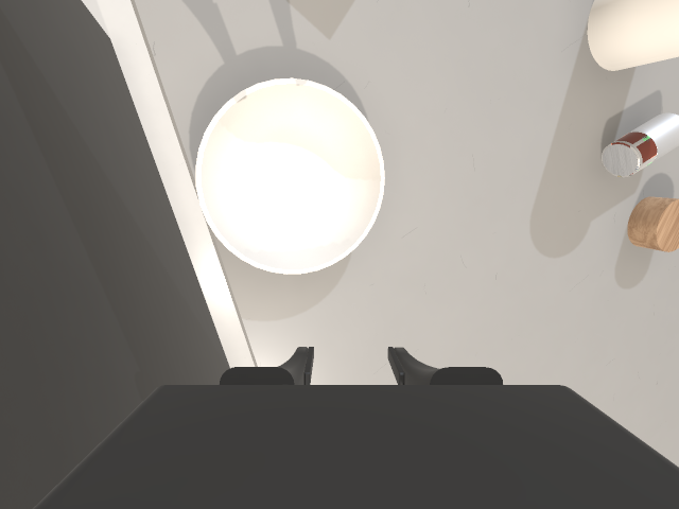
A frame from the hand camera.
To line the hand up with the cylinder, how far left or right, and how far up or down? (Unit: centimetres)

29.5 cm to the right; 4.3 cm up

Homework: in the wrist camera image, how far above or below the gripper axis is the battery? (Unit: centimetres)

10.9 cm up

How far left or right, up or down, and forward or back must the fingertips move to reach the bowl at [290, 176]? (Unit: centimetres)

3.5 cm to the left; 7.6 cm up; 12.0 cm forward

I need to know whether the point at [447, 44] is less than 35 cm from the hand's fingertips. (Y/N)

Y

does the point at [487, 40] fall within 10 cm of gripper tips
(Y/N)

N

